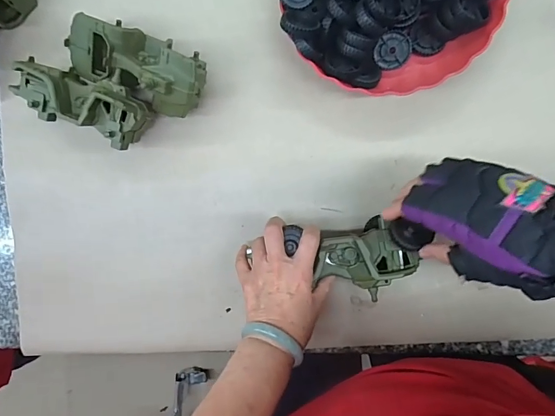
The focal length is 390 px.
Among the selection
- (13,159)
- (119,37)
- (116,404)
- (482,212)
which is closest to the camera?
(482,212)

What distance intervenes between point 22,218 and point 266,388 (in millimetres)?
427

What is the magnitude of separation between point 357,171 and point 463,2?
0.21m

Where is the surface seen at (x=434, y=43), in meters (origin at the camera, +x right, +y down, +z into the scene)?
(0.186, -0.197, 0.493)

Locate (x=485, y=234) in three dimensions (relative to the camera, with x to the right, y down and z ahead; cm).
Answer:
(16.2, 2.1, 32.6)

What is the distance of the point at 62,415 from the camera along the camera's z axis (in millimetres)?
1334

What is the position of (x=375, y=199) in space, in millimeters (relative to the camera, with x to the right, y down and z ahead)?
(120, -11, 505)

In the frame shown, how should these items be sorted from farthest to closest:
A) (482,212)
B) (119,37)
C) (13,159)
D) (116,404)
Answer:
(116,404), (13,159), (119,37), (482,212)

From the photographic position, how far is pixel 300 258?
41.7 centimetres

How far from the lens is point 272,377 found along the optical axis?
1.179 ft

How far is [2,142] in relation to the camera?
0.54 meters

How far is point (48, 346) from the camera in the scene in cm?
54.8

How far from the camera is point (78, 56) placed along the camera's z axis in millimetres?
478

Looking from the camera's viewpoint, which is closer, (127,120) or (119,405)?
(127,120)

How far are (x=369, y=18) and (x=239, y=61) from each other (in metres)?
0.16

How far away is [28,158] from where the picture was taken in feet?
1.72

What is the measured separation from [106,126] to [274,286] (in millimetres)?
279

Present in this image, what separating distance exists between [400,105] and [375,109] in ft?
0.10

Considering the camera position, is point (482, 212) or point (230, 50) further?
point (230, 50)

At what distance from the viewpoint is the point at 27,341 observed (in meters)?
0.54

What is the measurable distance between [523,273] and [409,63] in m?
0.30

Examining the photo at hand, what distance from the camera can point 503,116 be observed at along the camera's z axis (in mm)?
501

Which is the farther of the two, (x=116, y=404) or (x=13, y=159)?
(x=116, y=404)
